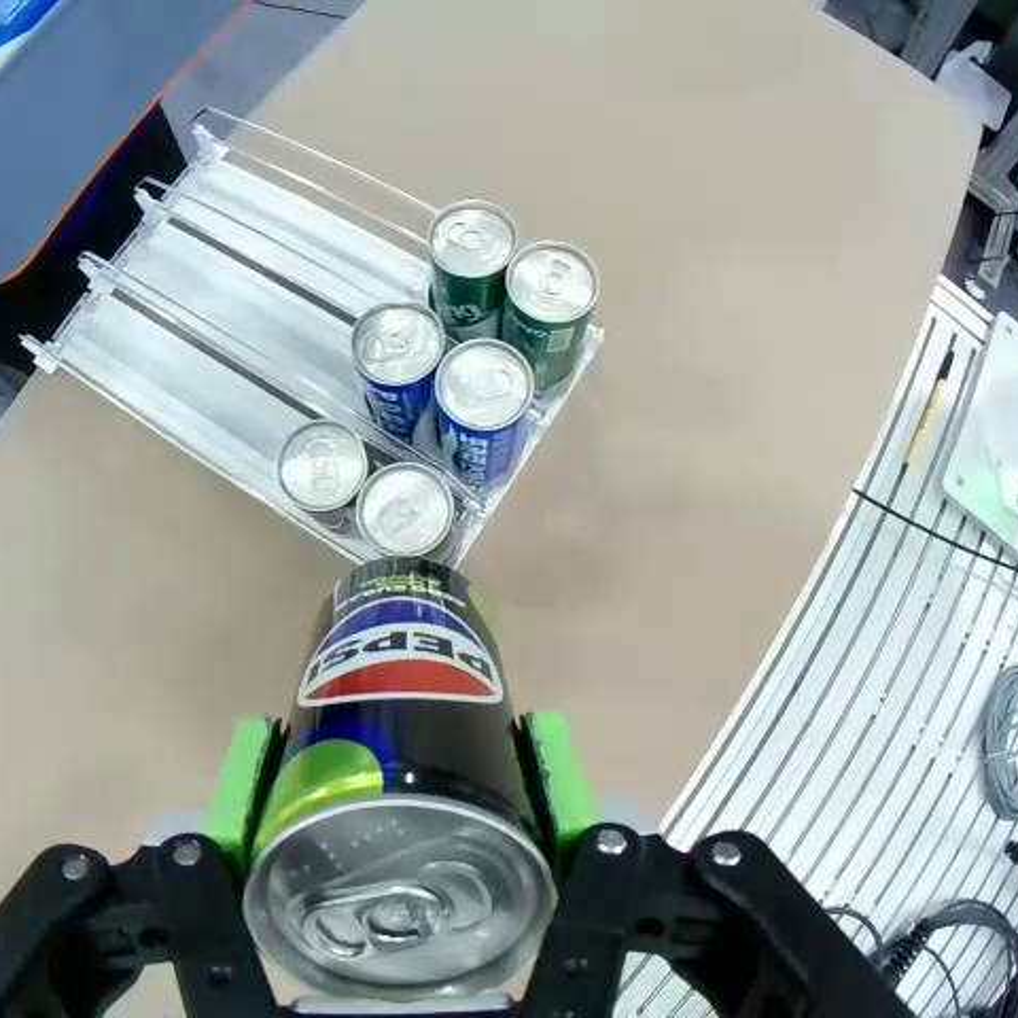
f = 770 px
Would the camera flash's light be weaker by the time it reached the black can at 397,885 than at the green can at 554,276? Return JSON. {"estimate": "no"}
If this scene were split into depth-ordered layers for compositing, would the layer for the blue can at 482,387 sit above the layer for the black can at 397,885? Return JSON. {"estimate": "no"}
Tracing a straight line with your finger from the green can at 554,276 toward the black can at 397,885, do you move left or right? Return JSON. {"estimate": "left"}
